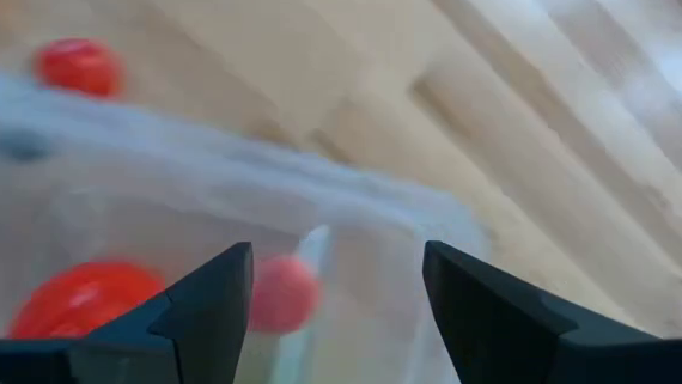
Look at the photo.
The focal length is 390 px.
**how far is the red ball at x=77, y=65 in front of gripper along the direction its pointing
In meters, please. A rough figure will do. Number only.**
0.04

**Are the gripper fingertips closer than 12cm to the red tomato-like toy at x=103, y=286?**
yes

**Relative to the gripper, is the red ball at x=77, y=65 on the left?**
yes

